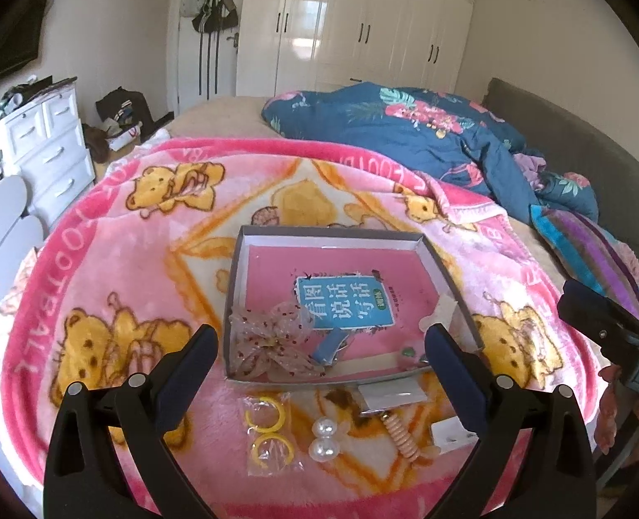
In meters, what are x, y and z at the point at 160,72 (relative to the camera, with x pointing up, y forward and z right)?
(2.168, 1.906, -1.852)

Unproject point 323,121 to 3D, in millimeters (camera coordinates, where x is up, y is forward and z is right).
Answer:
(382, 636, 11)

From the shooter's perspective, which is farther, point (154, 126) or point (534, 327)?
point (154, 126)

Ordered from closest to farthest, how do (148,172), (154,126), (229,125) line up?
(148,172)
(229,125)
(154,126)

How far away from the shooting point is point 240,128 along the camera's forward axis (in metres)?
0.83

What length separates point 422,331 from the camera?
311mm

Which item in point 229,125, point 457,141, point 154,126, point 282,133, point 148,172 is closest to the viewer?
point 148,172

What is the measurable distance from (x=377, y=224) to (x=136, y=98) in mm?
2129

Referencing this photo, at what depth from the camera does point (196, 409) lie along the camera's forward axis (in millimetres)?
200

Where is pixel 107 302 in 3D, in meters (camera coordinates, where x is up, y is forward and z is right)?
(-0.060, 0.255, -0.289)

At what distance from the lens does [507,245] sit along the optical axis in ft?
1.64

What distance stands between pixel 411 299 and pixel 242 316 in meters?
0.23

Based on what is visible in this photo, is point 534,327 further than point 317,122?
No

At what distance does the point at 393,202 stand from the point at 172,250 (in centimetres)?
42.7

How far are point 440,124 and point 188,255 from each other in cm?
65.2

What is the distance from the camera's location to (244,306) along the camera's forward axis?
0.988 feet

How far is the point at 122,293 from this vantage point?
0.888 feet

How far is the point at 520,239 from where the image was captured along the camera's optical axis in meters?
0.55

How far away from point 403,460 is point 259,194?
487 millimetres

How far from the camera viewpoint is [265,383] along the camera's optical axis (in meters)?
0.20

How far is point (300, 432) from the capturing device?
0.20m

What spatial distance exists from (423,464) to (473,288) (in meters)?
0.30

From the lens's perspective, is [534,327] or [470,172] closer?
[534,327]
